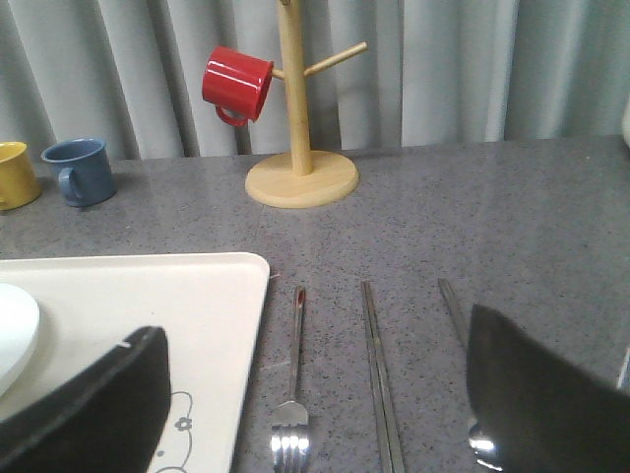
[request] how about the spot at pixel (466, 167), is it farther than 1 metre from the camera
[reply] no
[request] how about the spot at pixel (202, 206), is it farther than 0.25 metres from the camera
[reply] yes
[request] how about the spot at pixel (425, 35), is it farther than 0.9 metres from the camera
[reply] no
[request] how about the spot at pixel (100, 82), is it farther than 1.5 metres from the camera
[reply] no
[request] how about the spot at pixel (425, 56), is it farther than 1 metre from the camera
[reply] no
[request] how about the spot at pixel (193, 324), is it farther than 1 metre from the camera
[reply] no
